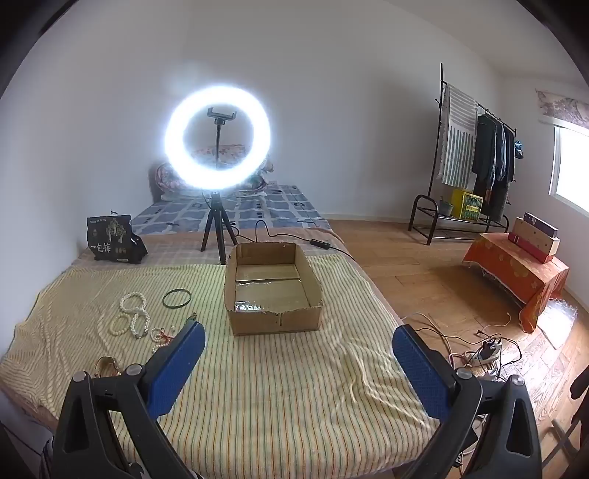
Comparing how far point (x=444, y=131) and point (x=356, y=341) are from the camera, the farther is point (x=444, y=131).
Checking point (x=163, y=353) against point (x=130, y=313), the one with less depth is point (x=163, y=353).
The additional distance from the camera to point (x=229, y=216), beyond point (x=125, y=242), is 49.4 cm.
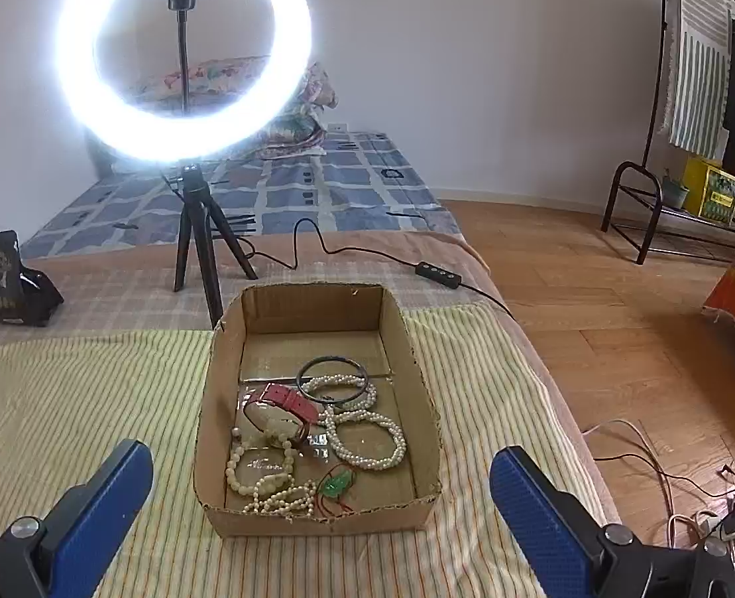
Comparing how far point (x=361, y=287) and point (x=256, y=48) are from the camera, the farther is point (x=256, y=48).
Checking point (x=294, y=425) against point (x=57, y=117), the one with less depth is point (x=294, y=425).
The additional distance from the camera to point (x=568, y=168), beyond point (x=464, y=38), is 35.5 cm.
